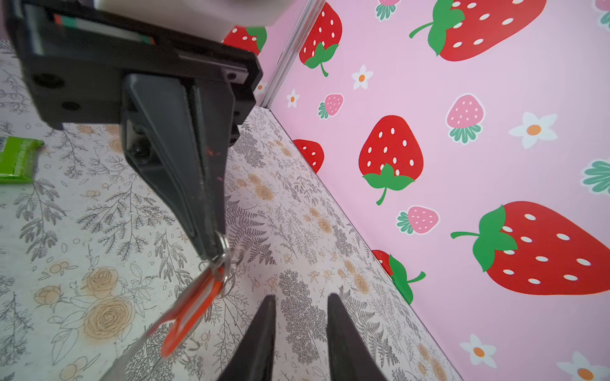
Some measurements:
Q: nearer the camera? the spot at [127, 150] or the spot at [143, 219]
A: The spot at [127, 150].
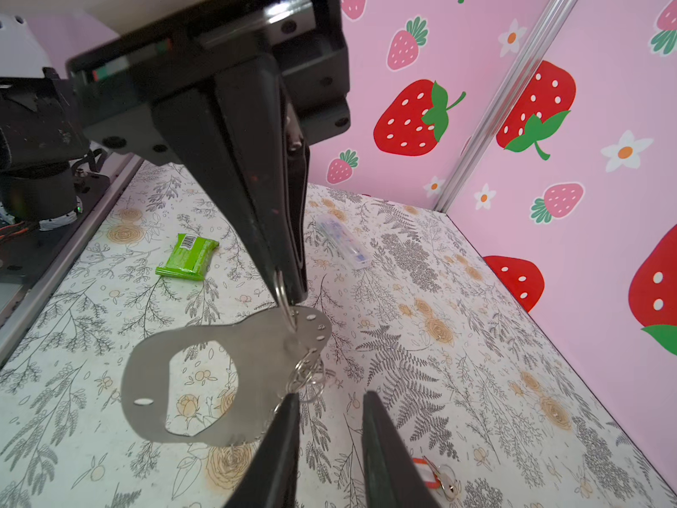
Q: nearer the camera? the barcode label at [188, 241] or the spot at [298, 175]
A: The spot at [298, 175].
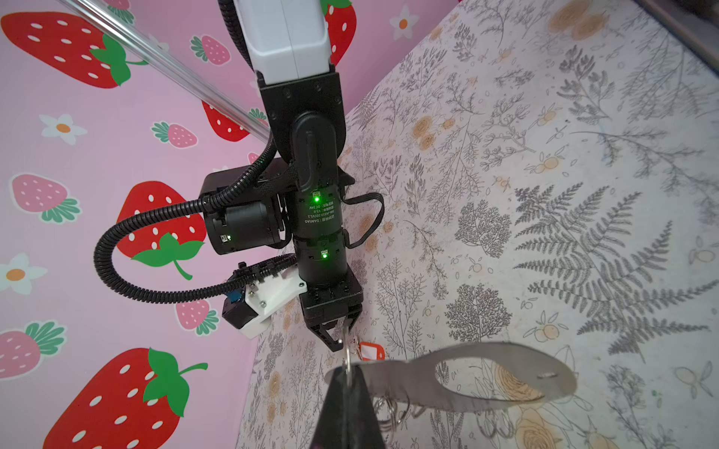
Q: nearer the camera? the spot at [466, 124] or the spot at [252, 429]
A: The spot at [466, 124].
